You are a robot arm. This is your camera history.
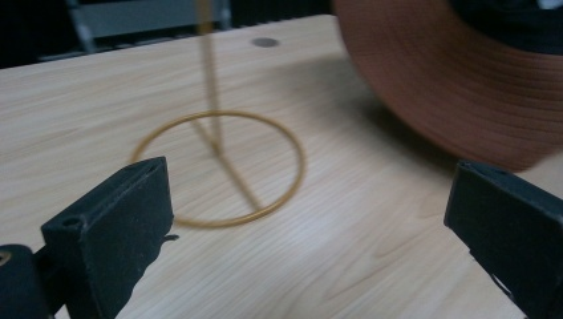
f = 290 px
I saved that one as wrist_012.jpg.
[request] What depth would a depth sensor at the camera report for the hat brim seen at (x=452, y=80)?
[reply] Roughly 11.0 inches.
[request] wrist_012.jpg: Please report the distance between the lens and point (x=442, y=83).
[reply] 11.1 inches, roughly.
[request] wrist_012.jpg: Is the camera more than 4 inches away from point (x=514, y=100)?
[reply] Yes.
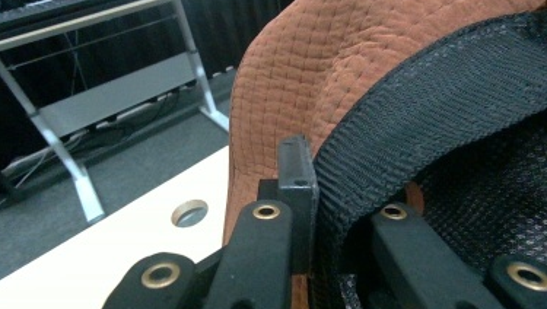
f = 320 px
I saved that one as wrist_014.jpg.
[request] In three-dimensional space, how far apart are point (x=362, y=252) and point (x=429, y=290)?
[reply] Roughly 1.1 inches.
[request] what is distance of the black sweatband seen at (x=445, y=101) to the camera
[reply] Estimated at 3.1 inches.
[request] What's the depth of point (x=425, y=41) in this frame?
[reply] Looks like 4.4 inches.
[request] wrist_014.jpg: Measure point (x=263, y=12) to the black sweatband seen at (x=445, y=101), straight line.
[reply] About 96.8 inches, straight-line.
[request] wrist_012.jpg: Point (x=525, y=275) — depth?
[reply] 2.7 inches from the camera.
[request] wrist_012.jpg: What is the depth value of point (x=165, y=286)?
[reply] I'd estimate 7.2 inches.
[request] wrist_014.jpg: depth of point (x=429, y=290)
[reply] 2.0 inches from the camera.
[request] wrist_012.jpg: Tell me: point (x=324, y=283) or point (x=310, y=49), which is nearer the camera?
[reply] Point (x=324, y=283), by the look of it.
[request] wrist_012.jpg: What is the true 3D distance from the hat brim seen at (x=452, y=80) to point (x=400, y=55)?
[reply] Looks like 2.2 inches.
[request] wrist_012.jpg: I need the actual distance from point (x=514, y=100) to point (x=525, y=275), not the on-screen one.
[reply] The distance is about 9.9 inches.
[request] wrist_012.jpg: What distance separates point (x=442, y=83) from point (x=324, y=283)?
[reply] I'd say 8.8 inches.
